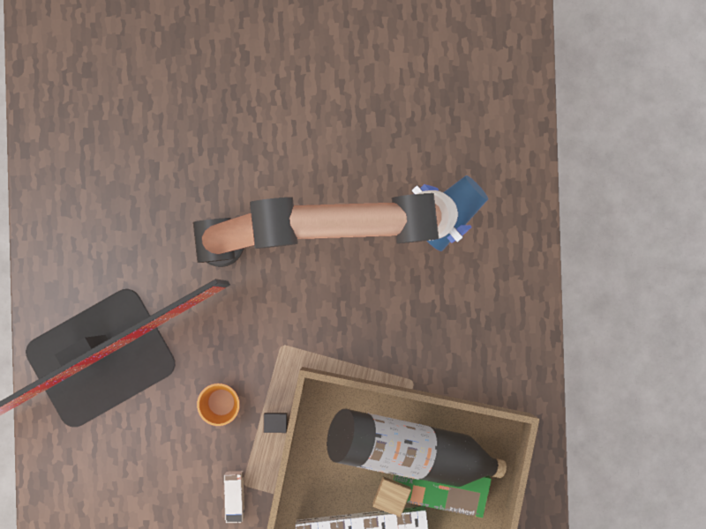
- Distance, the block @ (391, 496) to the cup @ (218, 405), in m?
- about 0.36m
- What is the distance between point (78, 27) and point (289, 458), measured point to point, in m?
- about 0.83m
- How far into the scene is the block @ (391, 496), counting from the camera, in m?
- about 3.33m
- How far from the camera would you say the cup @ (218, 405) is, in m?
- about 3.48m
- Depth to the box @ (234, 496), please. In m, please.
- about 3.41m
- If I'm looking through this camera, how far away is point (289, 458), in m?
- about 3.42m
